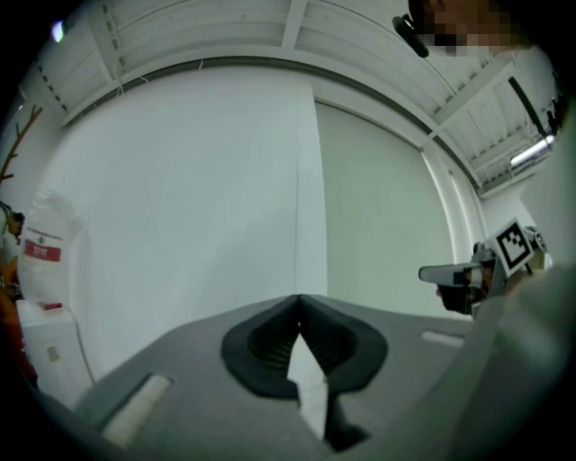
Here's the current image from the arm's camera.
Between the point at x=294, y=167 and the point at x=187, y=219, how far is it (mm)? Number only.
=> 429
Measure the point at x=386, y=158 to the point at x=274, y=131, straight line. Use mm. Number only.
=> 974
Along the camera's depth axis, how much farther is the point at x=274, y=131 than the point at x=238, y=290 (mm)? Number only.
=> 184
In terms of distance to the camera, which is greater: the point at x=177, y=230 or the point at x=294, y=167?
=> point at x=294, y=167
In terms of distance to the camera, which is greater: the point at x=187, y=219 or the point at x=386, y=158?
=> point at x=386, y=158
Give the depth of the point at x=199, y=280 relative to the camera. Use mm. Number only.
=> 339
